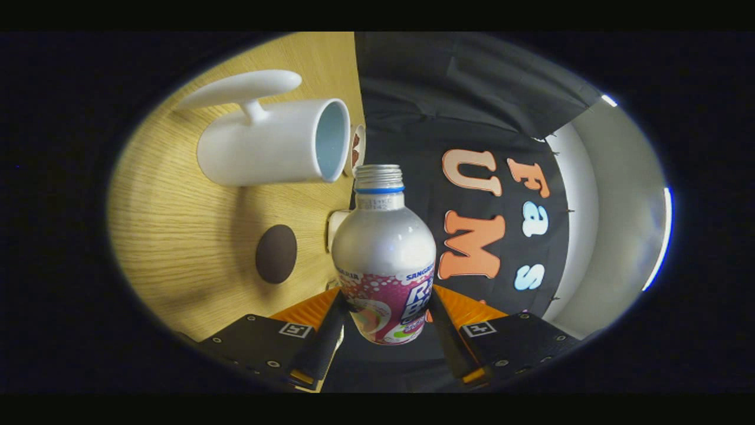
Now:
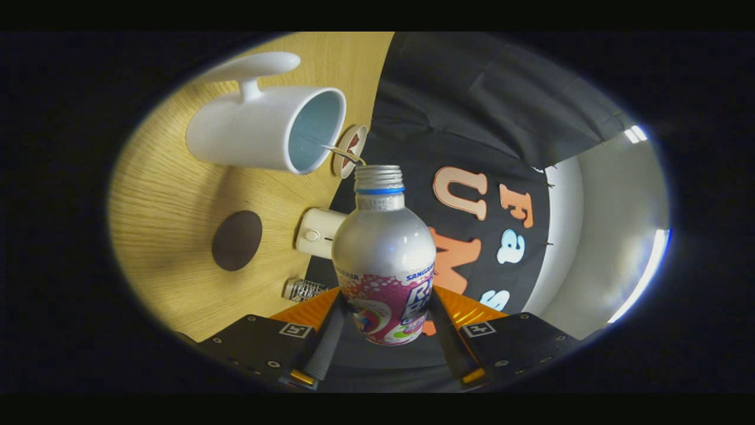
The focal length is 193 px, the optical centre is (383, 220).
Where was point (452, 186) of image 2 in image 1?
[461, 167]
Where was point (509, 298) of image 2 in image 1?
[544, 272]
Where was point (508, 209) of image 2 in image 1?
[521, 181]
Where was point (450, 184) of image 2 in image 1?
[459, 166]
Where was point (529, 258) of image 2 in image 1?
[555, 228]
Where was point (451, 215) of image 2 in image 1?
[468, 196]
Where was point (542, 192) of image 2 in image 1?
[550, 160]
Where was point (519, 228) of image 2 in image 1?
[537, 198]
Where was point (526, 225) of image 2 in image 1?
[543, 195]
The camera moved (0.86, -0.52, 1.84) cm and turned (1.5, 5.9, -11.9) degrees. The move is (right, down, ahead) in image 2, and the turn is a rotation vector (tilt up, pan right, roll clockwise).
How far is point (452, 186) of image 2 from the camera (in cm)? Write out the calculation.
In image 1: (461, 167)
Lens distortion: too large to triangulate
Estimated depth: about 81.8 cm
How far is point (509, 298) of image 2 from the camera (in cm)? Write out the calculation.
In image 1: (544, 272)
Lens distortion: too large to triangulate
Estimated depth: about 77.3 cm
